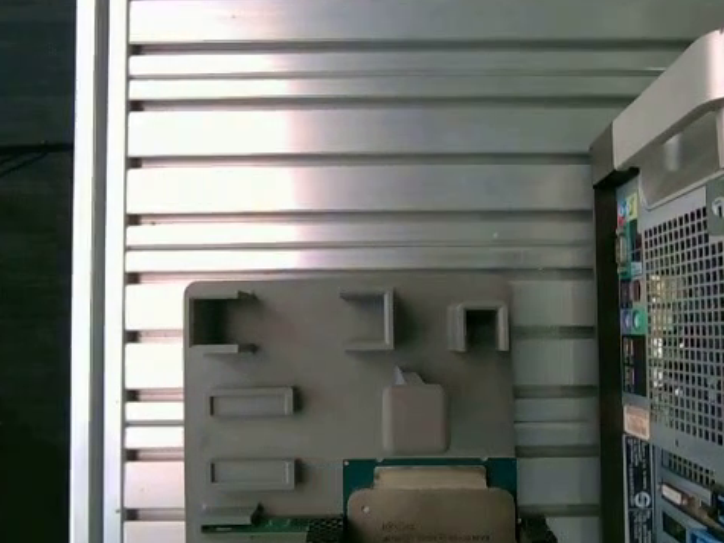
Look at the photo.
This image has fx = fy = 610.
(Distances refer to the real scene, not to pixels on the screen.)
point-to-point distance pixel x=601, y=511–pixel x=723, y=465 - 5.4 in
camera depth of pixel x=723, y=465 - 10.1 in
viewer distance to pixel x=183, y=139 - 16.9 in
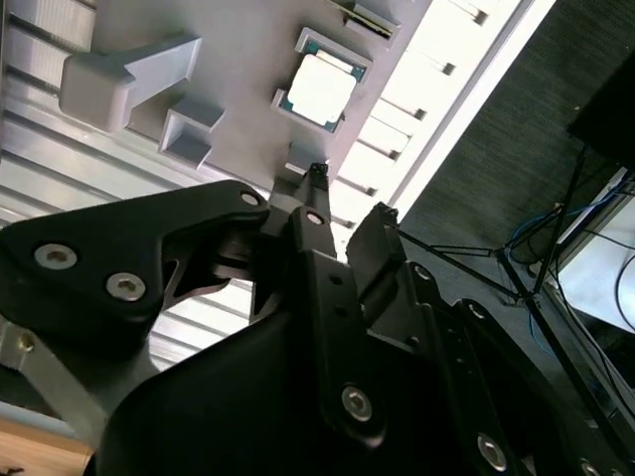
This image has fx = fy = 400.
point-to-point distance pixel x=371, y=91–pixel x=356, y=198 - 3.9 in
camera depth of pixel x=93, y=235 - 2.9 in
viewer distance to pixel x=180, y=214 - 3.6 in
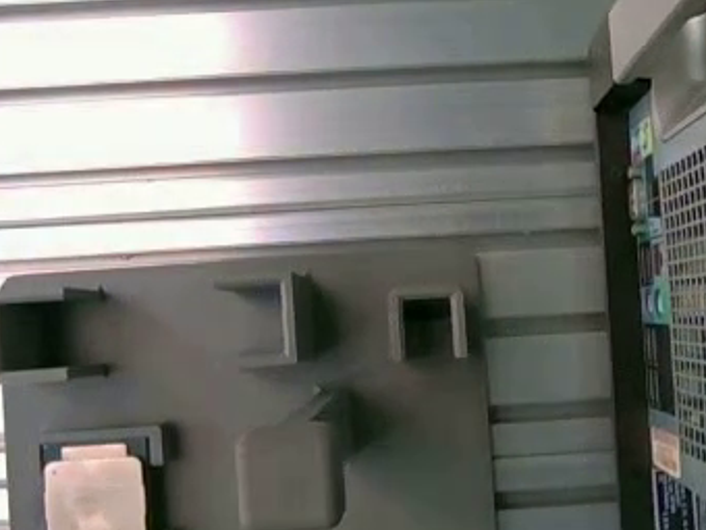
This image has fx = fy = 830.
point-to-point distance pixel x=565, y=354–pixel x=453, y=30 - 6.3 in
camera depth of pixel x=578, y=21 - 15.0 in
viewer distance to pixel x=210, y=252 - 15.3 in
